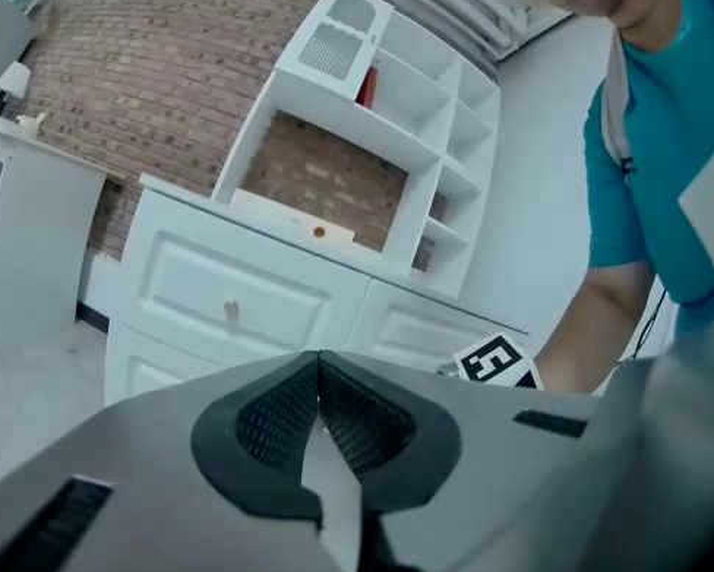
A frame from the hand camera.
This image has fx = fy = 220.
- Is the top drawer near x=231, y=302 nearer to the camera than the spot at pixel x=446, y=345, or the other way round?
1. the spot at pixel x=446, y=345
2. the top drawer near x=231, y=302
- 2
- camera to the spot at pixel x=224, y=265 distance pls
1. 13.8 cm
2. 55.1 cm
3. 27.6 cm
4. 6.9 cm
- 3
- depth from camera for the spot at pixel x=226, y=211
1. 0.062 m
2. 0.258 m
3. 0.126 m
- 2
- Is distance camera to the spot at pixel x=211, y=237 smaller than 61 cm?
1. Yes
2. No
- 1
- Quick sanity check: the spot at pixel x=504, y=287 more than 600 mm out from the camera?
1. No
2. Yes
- 2
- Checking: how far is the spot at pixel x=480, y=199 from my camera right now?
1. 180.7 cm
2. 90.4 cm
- 2
